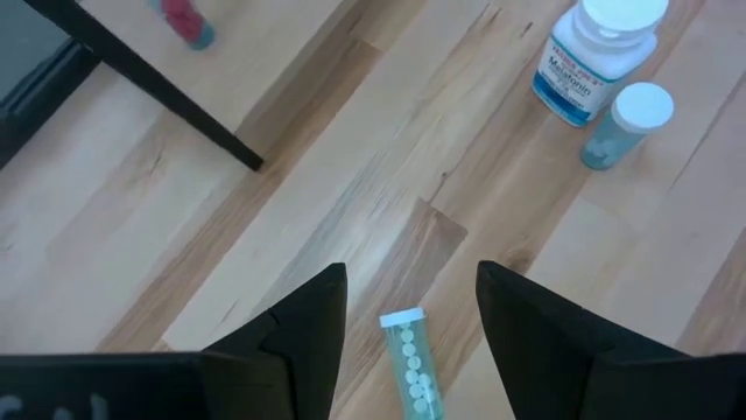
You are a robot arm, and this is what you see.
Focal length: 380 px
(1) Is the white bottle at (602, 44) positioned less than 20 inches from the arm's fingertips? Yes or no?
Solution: yes
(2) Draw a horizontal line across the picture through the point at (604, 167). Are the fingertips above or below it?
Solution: below
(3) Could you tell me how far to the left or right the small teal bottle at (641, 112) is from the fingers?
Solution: right 12.5 centimeters
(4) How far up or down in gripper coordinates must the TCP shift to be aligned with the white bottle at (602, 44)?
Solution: up 7.1 centimeters
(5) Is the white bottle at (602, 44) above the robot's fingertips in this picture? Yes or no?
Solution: yes
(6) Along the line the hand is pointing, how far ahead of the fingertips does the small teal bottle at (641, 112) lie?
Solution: 10.0 centimeters
